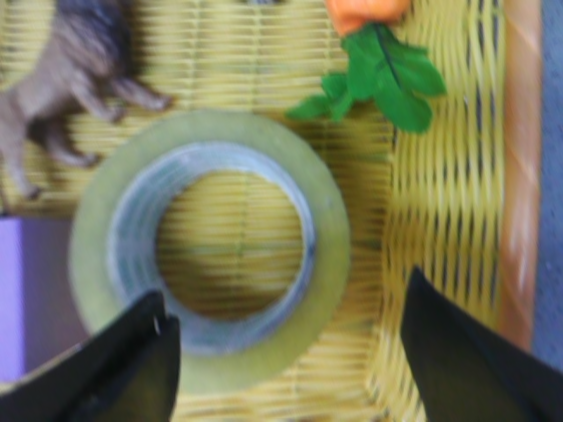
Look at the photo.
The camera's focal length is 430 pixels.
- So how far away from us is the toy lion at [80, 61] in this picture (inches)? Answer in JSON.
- {"answer_in": 8.3}
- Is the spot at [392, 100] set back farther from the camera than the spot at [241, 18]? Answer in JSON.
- {"answer": false}
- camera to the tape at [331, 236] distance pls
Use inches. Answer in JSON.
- {"answer_in": 6.9}
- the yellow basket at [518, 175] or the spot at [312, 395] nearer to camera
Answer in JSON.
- {"answer": "yellow basket at [518, 175]"}
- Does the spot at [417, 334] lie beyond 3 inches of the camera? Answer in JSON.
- {"answer": true}
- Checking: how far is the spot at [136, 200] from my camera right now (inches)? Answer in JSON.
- {"answer_in": 7.3}
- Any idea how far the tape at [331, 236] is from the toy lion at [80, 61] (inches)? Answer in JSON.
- {"answer_in": 5.8}
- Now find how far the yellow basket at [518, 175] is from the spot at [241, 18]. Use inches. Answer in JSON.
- {"answer_in": 6.5}
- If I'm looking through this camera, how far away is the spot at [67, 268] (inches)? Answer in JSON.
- {"answer_in": 7.9}
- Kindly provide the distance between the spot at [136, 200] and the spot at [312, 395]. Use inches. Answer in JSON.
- {"answer_in": 5.0}
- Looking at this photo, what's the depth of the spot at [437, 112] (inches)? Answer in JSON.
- {"answer_in": 7.8}
